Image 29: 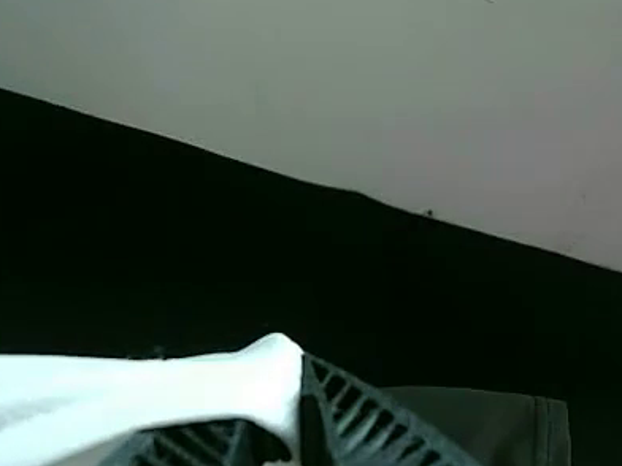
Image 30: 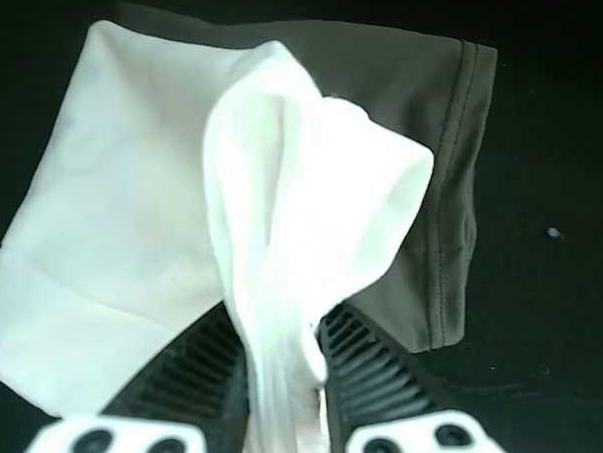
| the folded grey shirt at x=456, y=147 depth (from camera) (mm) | 245 |
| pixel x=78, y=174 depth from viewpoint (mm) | 192 |
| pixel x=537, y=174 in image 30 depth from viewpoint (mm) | 268 |
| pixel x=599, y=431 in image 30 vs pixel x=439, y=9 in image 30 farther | pixel x=599, y=431 in image 30 |
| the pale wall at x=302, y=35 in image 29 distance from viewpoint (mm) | 366 |
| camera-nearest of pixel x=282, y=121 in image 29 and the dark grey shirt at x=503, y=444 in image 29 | dark grey shirt at x=503, y=444 in image 29 |
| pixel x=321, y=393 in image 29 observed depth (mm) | 118 |
